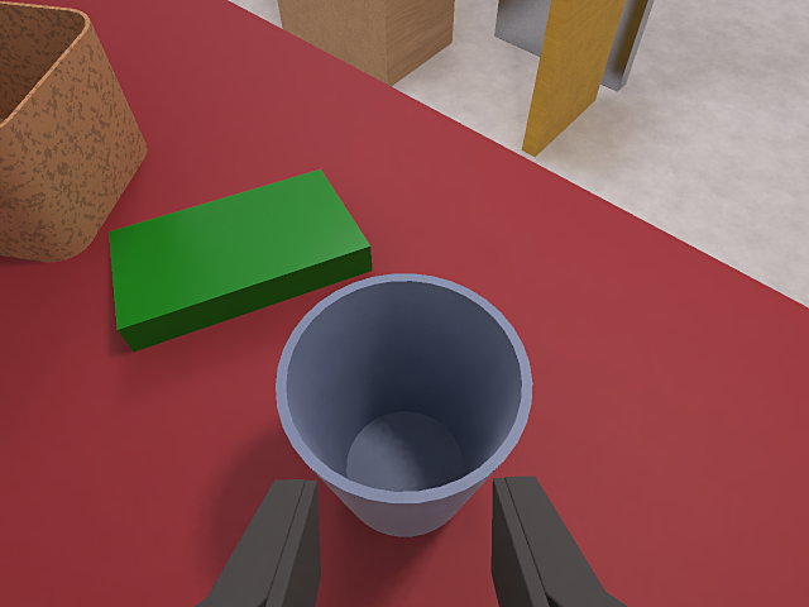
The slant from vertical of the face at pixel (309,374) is 9 deg.
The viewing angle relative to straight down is 35 deg.
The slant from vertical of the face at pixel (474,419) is 8 deg.
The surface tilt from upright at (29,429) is 90 deg.
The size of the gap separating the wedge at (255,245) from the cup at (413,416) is 6.8 centimeters.
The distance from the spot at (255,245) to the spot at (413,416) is 11.3 centimeters.
